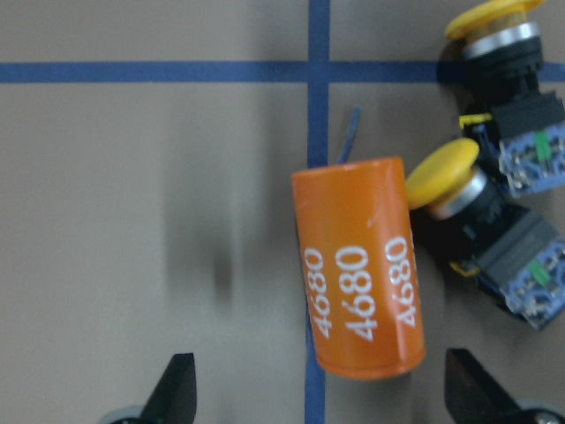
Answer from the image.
- Splitting the image down the middle, would the left piece hold less or more of the yellow button at <448, 165> than the right piece?
- less
- Suppose the yellow button at <448, 165> gets flicked horizontally so it crosses the whole picture before leaving. Does it go right or left?
- left
